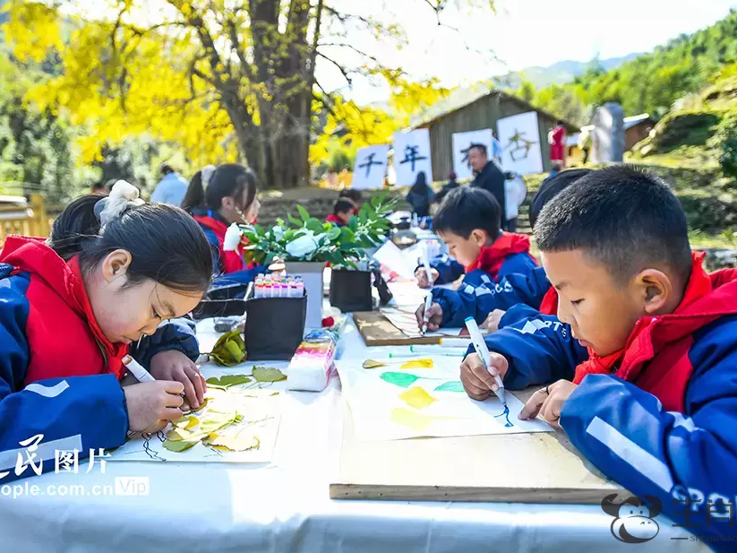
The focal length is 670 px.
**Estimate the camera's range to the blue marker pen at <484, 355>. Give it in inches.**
Approximately 38.7 in.

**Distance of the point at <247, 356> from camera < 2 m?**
Yep.

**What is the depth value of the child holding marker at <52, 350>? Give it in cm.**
Approximately 90.3 cm.

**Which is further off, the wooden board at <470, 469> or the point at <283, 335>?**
The point at <283, 335>.

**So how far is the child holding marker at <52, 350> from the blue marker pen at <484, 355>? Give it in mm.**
Approximately 611 mm.

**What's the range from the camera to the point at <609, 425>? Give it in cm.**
Approximately 73.8 cm.

